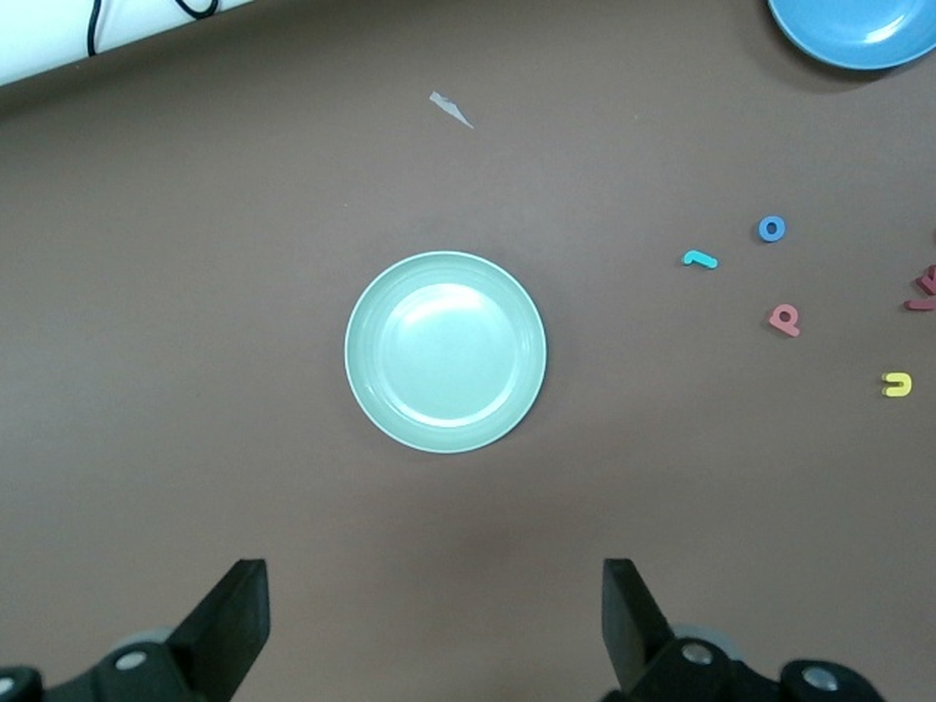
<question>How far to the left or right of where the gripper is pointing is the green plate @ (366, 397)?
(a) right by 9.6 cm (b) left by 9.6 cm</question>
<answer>(b)</answer>
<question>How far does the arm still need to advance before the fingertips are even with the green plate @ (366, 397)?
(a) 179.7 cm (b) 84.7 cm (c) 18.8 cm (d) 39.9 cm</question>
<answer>(d)</answer>
